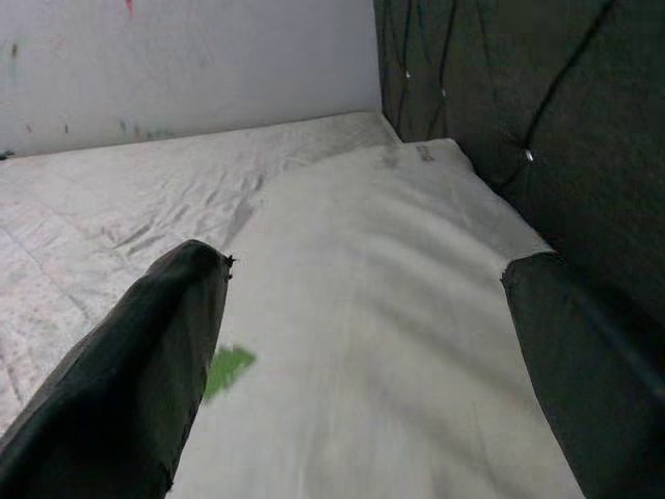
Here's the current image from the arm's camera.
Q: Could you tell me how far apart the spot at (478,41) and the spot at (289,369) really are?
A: About 421 mm
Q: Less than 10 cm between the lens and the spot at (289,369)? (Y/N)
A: N
